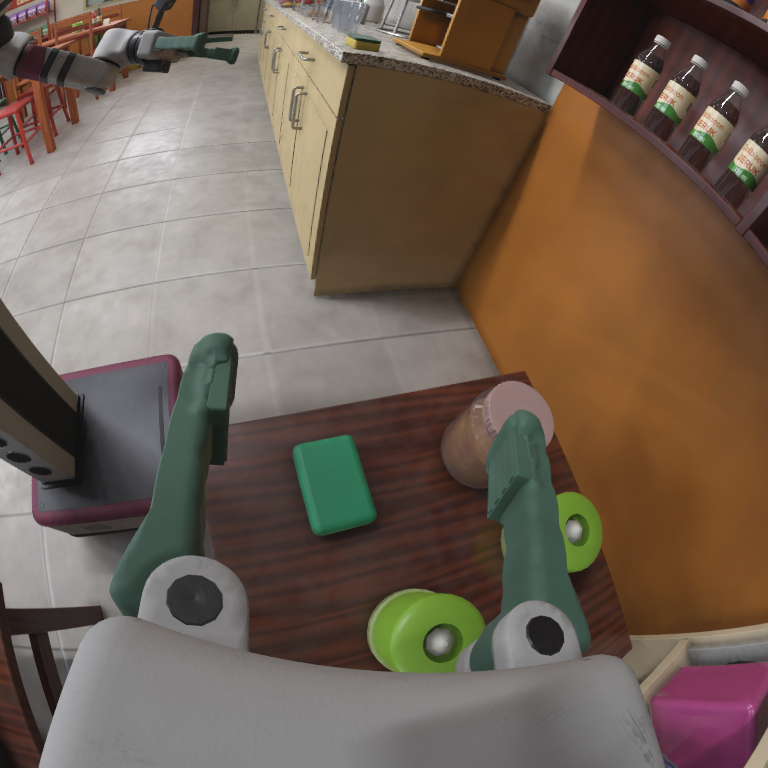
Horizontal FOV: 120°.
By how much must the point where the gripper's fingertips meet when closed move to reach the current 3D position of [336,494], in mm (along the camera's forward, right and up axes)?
(330, -58, -138)

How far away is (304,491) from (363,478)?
0.269ft

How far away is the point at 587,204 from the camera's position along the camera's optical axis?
0.807 metres

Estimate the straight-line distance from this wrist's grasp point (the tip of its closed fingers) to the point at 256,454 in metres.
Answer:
0.416

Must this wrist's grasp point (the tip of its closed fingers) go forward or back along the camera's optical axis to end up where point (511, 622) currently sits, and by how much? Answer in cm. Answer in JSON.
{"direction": "back", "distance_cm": 7.8}

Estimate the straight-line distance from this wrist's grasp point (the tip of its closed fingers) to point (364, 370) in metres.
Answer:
1.056

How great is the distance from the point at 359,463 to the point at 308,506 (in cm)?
9.3

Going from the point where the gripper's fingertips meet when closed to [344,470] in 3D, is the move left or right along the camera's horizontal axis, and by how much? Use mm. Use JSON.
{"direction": "left", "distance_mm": 49}

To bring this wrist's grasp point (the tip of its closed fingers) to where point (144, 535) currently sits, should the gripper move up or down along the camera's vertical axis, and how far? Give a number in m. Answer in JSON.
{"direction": "down", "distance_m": 0.020}

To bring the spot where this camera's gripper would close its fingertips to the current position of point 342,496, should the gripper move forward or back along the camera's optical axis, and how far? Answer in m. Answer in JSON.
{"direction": "forward", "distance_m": 0.331}

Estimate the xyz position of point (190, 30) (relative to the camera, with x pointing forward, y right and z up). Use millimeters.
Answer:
(2587, -2428, 4435)

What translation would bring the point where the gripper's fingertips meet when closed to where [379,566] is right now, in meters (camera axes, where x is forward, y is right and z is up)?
(0.327, -0.002, -0.243)

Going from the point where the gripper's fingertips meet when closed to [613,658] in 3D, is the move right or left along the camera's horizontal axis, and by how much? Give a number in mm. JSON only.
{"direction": "right", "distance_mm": 44}

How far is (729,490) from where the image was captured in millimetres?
540

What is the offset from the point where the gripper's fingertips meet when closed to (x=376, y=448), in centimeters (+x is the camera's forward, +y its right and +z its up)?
(41.4, -0.7, -9.0)

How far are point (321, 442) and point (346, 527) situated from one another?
12.2cm

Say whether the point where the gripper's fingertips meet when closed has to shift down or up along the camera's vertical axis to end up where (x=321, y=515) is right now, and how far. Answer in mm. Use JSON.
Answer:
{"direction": "down", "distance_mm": 161}

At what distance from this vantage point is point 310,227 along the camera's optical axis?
1092mm

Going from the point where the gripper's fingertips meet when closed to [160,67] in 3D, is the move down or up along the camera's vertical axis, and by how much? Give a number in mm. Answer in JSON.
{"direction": "up", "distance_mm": 490}

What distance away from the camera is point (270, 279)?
4.221 feet
